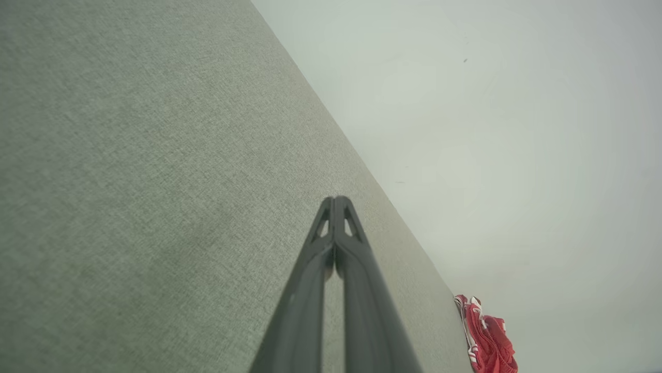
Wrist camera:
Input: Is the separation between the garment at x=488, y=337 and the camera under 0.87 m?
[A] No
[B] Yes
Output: B
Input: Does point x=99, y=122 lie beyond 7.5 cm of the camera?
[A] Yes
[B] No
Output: A
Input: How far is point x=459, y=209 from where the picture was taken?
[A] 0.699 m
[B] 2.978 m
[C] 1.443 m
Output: A
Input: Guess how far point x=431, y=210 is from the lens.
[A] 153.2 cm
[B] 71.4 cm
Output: B
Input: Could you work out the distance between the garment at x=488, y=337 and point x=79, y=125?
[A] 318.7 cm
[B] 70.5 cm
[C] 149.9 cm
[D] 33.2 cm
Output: B
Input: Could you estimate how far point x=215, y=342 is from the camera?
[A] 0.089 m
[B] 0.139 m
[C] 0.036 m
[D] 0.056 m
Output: B
